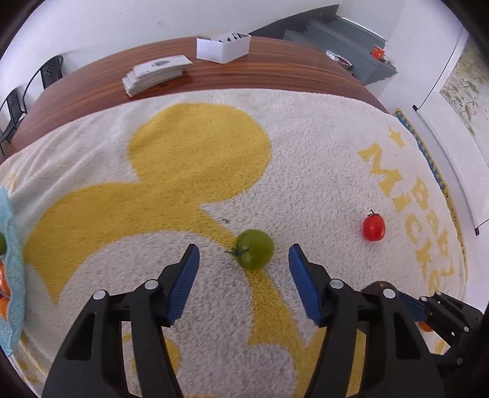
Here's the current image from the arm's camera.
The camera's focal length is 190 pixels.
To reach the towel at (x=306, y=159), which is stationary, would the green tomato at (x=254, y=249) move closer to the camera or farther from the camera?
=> farther
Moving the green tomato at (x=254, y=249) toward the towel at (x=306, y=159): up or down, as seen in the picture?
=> up
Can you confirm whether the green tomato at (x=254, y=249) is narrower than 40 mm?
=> yep
